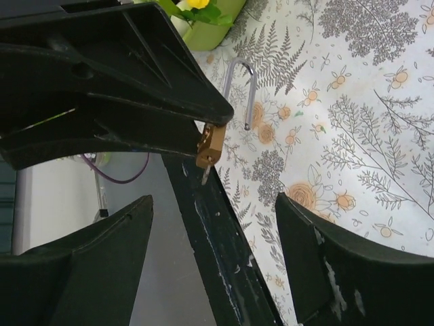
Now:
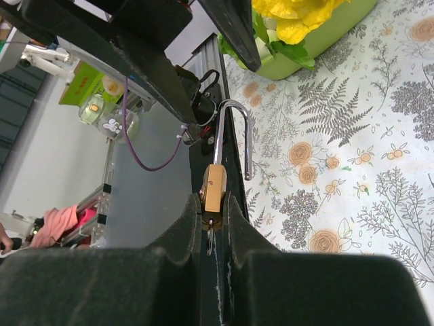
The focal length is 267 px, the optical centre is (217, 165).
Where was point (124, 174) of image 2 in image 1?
[114, 194]
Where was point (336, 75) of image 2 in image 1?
[263, 22]
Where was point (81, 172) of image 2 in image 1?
[89, 204]
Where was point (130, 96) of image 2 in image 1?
hidden
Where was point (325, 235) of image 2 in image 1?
[298, 188]
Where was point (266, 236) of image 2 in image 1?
[247, 209]
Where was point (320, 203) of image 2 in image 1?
[285, 158]
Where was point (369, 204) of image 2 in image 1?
[328, 142]
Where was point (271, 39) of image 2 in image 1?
[184, 9]
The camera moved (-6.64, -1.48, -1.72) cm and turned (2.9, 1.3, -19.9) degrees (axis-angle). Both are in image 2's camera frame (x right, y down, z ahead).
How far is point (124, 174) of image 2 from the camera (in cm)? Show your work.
Match in image 1: (114, 194)
Lens distortion: small
Without the rotation = (114, 194) rotated by (-2.9, -1.3, 19.9) degrees = (101, 169)
Parallax in x = 101 - 124 = -23 px
Pixels from centre = 101 - 217 = -116 px
Depth = (focal length * move right - pixels from centre * move ahead) / parallax = (267 * (-6.64) - (-116) * (-1.72)) / (-23) = (-1772.88 - 199.52) / (-23) = -1972.4 / (-23) = 85.8 cm
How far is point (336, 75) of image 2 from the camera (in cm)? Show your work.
Match in image 1: (263, 22)
Lens distortion: small
Without the rotation = (263, 22) rotated by (-2.9, -1.3, 19.9) degrees = (298, 62)
Parallax in x = 298 - 336 = -38 px
Pixels from centre = 298 - 217 = 81 px
Depth = (focal length * move right - pixels from centre * move ahead) / parallax = (267 * (-6.64) - 81 * (-1.72)) / (-38) = (-1772.88 - (-139.32)) / (-38) = -1633.56 / (-38) = 43.0 cm
